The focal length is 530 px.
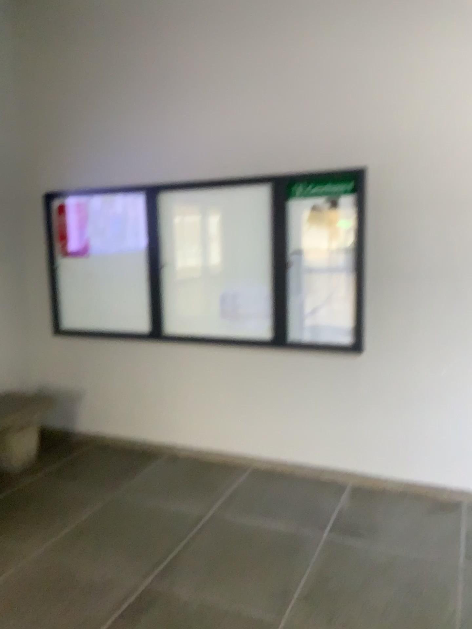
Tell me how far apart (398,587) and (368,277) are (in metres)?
1.70

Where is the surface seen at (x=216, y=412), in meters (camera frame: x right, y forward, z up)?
(-0.14, 3.86, -0.77)

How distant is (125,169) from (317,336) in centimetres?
186

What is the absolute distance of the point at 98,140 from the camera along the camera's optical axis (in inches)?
156

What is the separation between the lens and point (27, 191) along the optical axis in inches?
166

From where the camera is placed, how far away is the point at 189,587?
241 centimetres

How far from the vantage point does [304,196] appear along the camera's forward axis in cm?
337

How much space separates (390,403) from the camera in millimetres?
3318

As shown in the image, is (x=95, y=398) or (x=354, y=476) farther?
(x=95, y=398)

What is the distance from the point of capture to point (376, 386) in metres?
3.34

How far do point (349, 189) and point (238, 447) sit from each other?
1941 mm

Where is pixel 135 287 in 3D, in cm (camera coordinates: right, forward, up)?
(-75, 400, 15)

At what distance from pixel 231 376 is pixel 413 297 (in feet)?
4.46

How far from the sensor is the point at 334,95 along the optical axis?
10.5 ft

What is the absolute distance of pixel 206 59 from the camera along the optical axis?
11.6ft

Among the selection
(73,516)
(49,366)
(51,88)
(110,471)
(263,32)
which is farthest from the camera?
(49,366)

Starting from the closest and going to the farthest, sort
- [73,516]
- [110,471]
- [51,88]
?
[73,516] → [110,471] → [51,88]

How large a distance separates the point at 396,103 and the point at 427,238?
80 centimetres

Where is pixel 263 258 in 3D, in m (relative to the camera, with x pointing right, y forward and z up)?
(0.19, 3.55, 0.33)

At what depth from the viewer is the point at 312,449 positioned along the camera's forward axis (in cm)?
358

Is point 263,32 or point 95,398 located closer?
point 263,32

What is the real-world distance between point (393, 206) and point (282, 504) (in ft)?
6.18

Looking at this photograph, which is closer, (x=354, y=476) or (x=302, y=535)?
(x=302, y=535)
